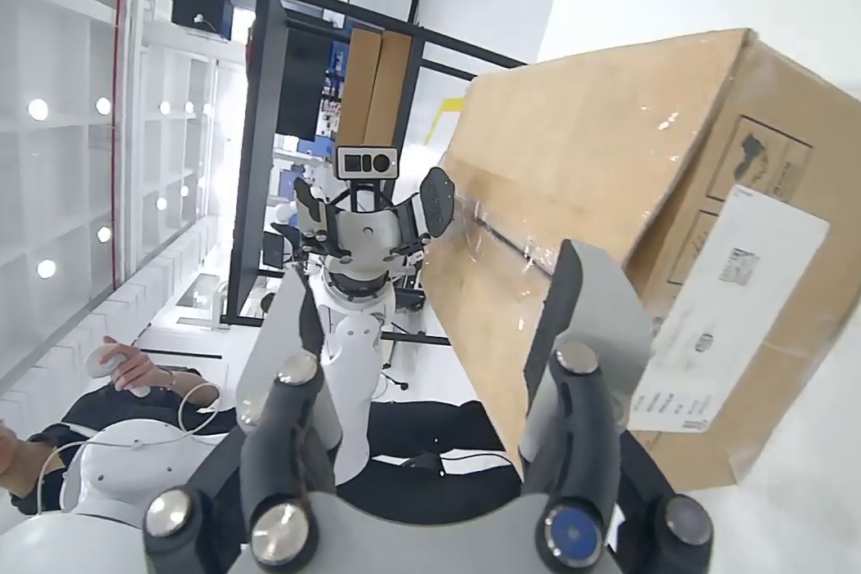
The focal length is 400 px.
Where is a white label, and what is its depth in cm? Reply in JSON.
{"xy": [760, 247], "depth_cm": 18.5}
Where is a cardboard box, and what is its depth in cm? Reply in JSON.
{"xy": [626, 150], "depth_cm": 18.9}
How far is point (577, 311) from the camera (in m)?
0.088
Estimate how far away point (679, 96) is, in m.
0.165
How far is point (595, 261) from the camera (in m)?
0.097
